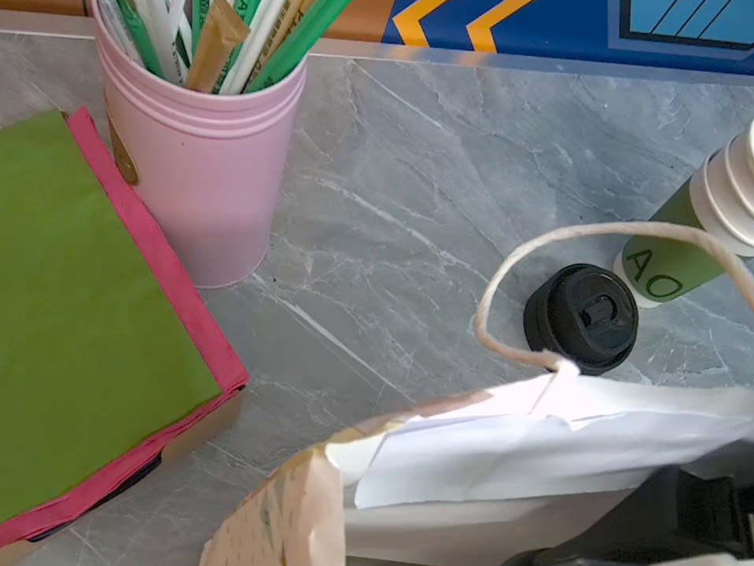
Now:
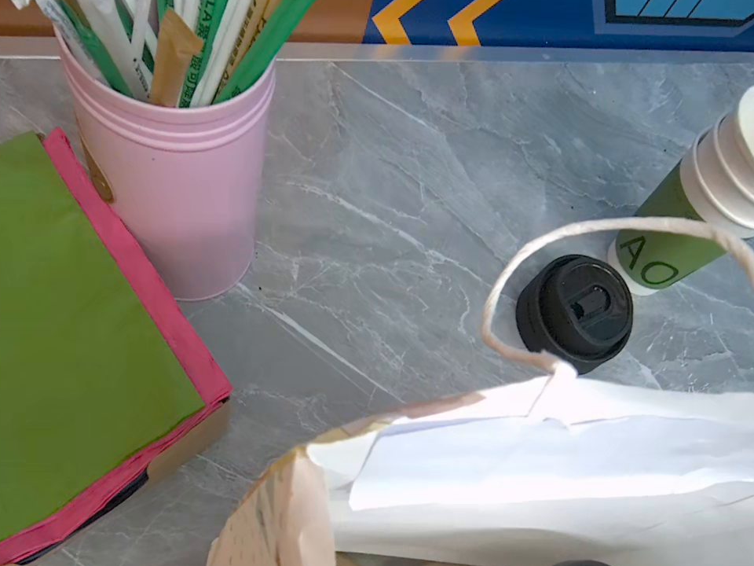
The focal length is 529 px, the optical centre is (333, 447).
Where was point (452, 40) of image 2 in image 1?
[470, 45]
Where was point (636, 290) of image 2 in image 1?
[641, 302]
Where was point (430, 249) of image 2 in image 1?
[442, 251]
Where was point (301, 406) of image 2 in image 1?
[311, 399]
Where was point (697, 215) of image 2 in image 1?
[705, 231]
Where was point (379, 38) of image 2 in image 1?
[398, 38]
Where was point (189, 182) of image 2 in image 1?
[216, 169]
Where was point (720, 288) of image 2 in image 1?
[720, 304]
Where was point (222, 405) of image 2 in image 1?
[237, 393]
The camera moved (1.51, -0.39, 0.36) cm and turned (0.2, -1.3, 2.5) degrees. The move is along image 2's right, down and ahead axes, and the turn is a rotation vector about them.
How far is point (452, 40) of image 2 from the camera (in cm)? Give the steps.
Same point in image 1: (470, 45)
Lens distortion: small, but non-square pixels can throw off triangulation
Depth: about 55.3 cm
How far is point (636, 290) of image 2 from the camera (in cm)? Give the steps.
Same point in image 1: (641, 302)
Lens distortion: small, but non-square pixels can throw off triangulation
Depth: about 48.6 cm
